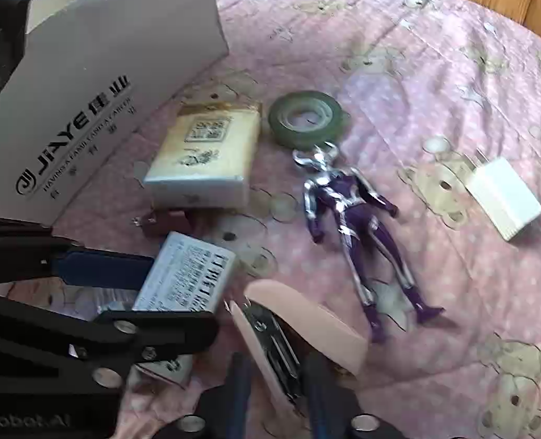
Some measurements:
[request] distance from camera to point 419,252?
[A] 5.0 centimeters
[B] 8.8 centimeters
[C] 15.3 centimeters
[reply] C
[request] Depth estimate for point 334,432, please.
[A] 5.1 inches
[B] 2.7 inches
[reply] B
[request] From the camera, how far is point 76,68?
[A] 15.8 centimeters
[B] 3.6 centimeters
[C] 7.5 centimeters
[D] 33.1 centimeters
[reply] A
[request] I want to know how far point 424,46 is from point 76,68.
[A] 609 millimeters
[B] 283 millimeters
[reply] B
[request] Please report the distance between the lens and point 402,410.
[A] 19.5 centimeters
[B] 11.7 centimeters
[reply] B
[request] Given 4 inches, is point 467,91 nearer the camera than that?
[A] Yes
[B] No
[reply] B
